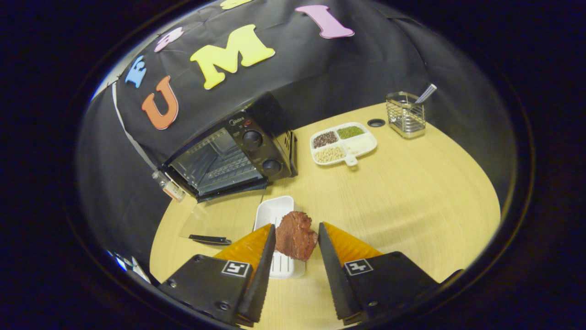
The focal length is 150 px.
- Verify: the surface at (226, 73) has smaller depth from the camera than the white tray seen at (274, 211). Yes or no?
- no
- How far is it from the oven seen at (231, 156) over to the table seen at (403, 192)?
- 491 millimetres
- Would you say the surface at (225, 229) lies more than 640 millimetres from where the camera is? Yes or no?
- no
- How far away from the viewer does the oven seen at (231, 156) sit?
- 466 millimetres
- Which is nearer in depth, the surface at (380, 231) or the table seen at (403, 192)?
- the surface at (380, 231)
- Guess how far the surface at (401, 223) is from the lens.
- 156 millimetres
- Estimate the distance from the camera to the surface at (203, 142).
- 262 millimetres
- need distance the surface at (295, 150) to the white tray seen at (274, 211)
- 230 millimetres
